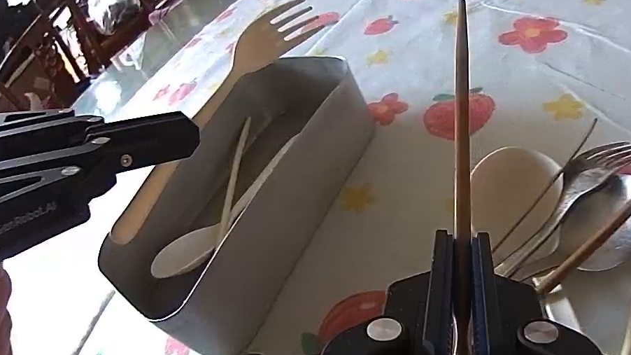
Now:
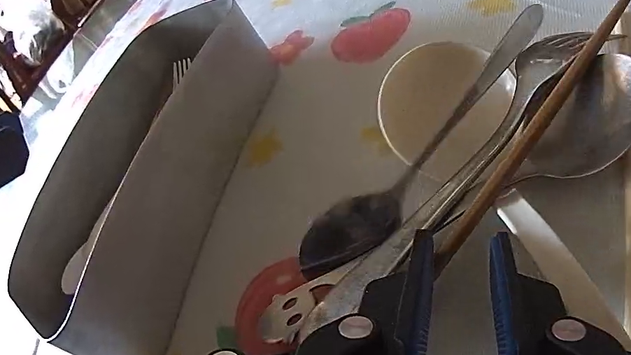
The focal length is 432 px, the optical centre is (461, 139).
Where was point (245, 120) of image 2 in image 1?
[344, 169]
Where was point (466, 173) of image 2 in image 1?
[516, 257]
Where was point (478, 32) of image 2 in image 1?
[549, 135]
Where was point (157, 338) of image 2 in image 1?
[244, 333]
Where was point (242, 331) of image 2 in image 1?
[324, 340]
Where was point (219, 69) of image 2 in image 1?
[330, 125]
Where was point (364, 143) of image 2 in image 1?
[446, 212]
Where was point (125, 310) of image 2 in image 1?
[226, 308]
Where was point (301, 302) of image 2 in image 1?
hidden
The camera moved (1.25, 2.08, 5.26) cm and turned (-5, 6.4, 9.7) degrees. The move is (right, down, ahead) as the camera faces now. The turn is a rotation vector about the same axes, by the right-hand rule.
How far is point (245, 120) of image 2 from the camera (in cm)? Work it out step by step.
Same point in image 1: (344, 169)
Lens distortion: too large to triangulate
Depth ~ 21.2 cm
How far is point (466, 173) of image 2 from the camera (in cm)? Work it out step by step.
Same point in image 1: (516, 257)
Lens distortion: small
Corrected for the turn = (516, 257) rotated by (5, -6.4, -9.7) degrees = (482, 210)
Parallax in y = 210 - 173 = 37 px
Pixels from centre = 210 - 139 = 71 px
Depth = (focal length * move down - pixels from centre * move ahead) / parallax = (432 * 2.08 - 71 * 5.26) / 37 = (898.56 - 373.46) / 37 = 525.1 / 37 = 14.2 cm
